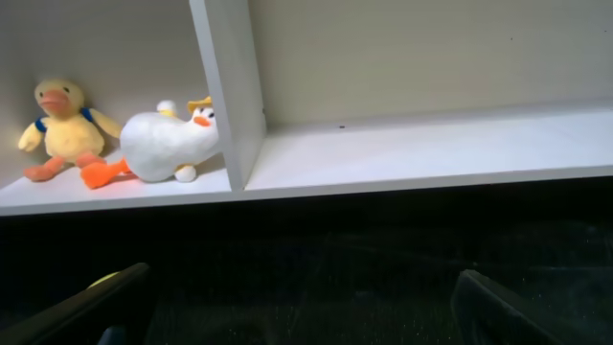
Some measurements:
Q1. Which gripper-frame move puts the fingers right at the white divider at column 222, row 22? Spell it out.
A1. left: eight centimetres, then up: six centimetres, then forward: twenty-five centimetres

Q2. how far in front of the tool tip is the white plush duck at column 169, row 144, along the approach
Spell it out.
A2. twenty-two centimetres

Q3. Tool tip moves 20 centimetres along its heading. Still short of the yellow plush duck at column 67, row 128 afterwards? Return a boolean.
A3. true

